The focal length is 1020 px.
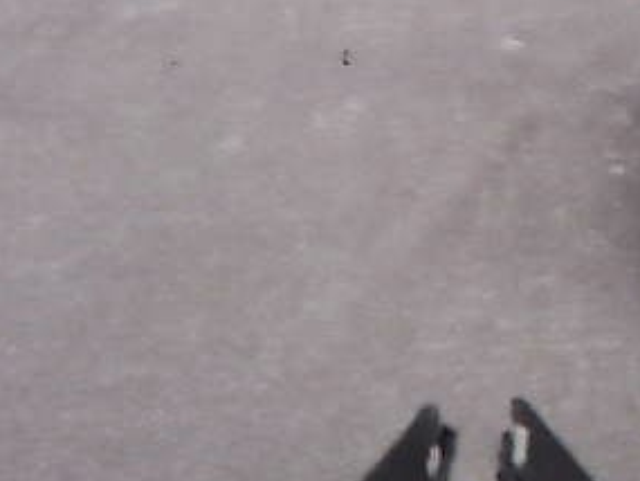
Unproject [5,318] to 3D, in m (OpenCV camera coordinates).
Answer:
(-0.094, 0.023, 0.330)

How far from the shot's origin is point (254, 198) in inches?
14.77

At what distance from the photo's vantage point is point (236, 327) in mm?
318

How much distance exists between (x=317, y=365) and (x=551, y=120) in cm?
16.7

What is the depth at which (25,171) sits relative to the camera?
40.1 centimetres

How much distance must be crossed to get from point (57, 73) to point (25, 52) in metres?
0.030

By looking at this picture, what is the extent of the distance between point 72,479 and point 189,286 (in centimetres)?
7.9

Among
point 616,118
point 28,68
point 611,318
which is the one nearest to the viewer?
point 611,318

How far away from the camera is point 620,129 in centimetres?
39.8

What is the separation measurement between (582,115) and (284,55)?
143mm

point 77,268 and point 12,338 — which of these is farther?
point 77,268

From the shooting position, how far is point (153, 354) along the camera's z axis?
1.022 ft

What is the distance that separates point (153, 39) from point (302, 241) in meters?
0.184

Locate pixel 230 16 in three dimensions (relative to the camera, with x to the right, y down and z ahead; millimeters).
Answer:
(-44, -110, 509)

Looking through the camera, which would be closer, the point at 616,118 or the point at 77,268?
the point at 77,268

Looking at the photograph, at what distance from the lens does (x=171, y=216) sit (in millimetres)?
369

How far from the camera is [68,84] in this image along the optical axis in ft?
1.504

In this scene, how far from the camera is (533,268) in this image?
33.0cm

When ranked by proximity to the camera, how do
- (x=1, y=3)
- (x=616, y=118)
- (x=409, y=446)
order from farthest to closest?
(x=1, y=3) > (x=616, y=118) > (x=409, y=446)

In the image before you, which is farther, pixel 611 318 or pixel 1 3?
pixel 1 3

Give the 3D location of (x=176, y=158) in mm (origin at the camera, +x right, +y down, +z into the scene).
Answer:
(-54, -32, 402)

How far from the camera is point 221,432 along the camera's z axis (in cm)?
28.3

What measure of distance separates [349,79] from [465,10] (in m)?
0.093
